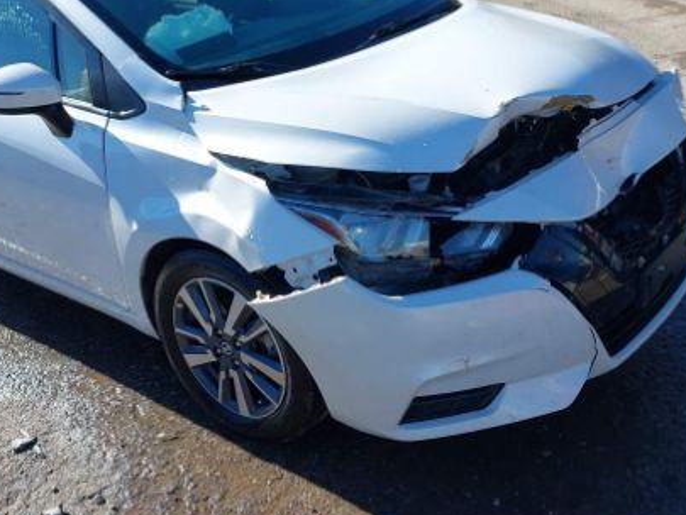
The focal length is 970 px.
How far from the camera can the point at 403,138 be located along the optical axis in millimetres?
2895

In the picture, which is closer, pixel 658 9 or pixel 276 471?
pixel 276 471

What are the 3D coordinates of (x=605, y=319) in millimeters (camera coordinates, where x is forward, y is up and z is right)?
(3001, -187, 794)

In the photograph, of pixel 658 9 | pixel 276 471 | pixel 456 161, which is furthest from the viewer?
pixel 658 9

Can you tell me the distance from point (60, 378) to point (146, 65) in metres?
1.48

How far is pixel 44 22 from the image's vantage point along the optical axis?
3.66 m

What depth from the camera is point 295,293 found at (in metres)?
2.92

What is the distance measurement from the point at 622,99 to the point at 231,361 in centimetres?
161

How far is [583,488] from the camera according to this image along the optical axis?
10.2 feet

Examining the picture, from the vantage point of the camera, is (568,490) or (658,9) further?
(658,9)

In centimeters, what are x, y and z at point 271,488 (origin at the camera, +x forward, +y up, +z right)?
(328, -78, -24)

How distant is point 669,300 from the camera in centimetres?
336

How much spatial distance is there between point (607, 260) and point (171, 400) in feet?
5.88

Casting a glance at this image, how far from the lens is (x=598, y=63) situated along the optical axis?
3.39 meters

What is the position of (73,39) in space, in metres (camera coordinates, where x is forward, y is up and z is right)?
(3.54, 0.81, -1.01)

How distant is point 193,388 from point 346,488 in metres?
0.73

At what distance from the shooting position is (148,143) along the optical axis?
3277mm

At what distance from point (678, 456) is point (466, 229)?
105 cm

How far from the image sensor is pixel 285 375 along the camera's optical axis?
319 cm

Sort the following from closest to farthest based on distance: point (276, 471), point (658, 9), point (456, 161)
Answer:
point (456, 161), point (276, 471), point (658, 9)

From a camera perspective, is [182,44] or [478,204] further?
[182,44]

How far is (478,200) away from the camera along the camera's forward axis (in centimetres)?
285

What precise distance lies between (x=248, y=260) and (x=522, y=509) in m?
1.15
